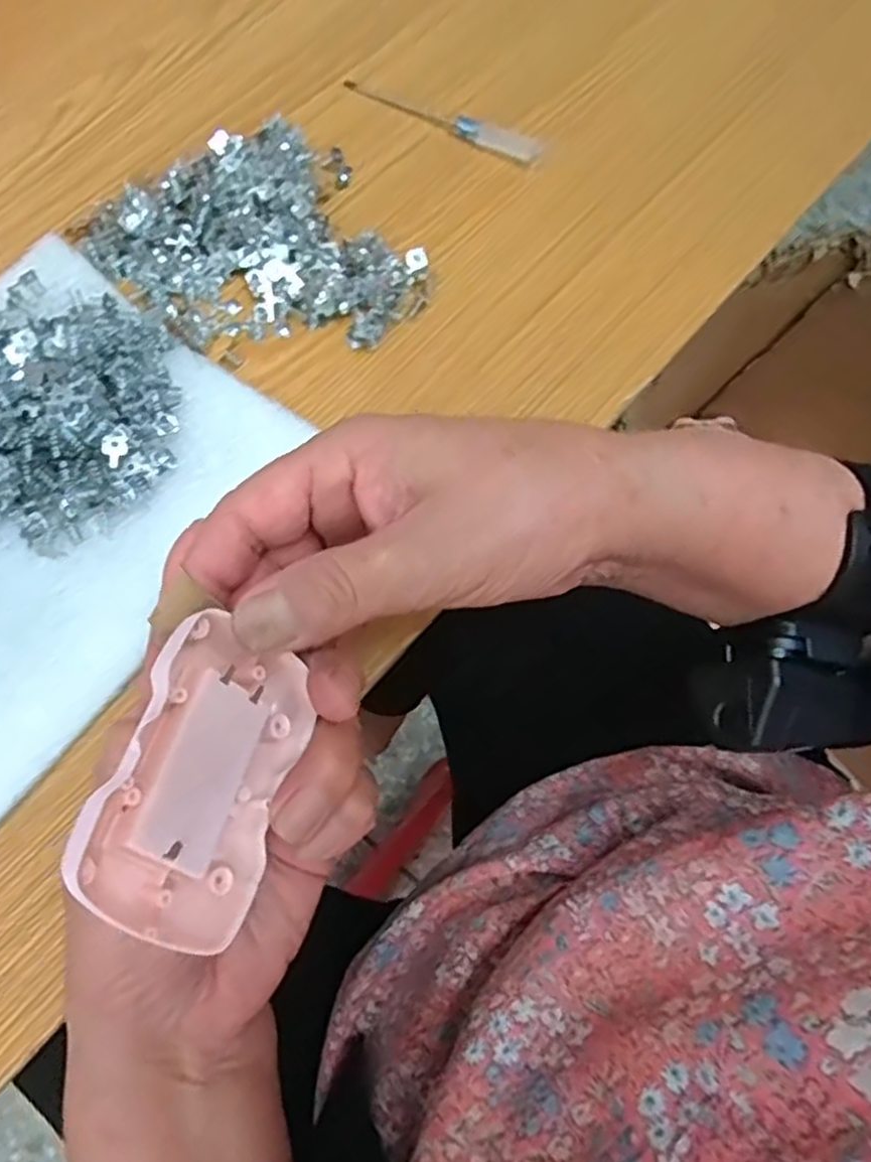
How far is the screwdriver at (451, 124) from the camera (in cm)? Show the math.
Edges: (345, 81), (540, 156)
True size across the view ≈ 11.5 cm
Size in the image = √((540 − 345)² + (156 − 81)²) = 209 px
Focal length ≈ 740 px
Depth = focal length × true size / size in the image = 740 × 11.5 / 209 = 40.7 cm
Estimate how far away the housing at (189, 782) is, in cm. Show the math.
Edges: (289, 653), (146, 943)
True size across the view ≈ 9.3 cm
Size in the image = √((289 − 146)² + (943 − 653)²) = 323 px
Depth = focal length × true size / size in the image = 740 × 9.3 / 323 = 21.3 cm
